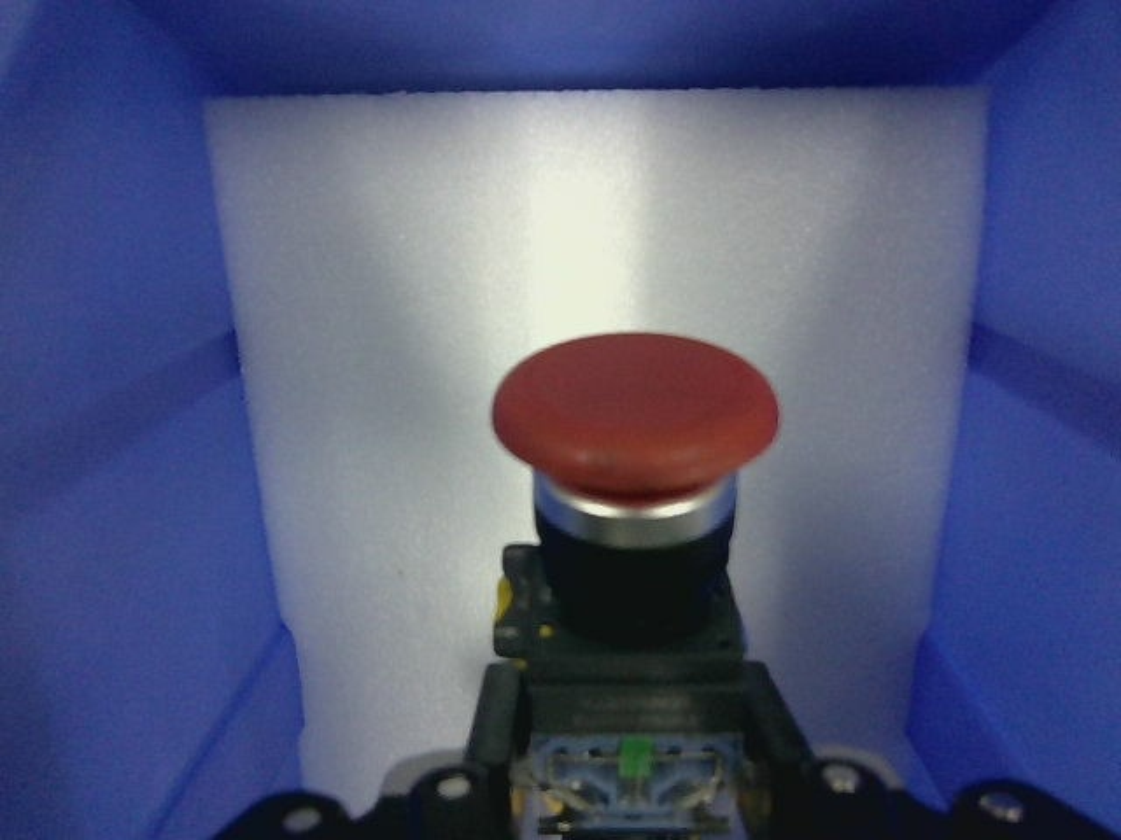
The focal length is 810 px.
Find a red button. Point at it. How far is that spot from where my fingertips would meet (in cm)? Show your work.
Where the fingertips would meet: at (623, 713), depth ≈ 16.0 cm
Red button: at (624, 415), depth ≈ 12.4 cm
Forward = object depth − fingertip depth = 12.4 − 16.0 = -3.6 cm
Right of the fingertips ≈ -0.3 cm
Down from the fingertips ≈ -5.8 cm
Total distance = √(forward² + right² + down²) = √((-3.6)² + (-0.3)² + (-5.8)²) = 6.8 cm
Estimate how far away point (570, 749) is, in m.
0.135
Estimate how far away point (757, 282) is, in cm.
19.0
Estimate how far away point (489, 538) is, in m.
0.212
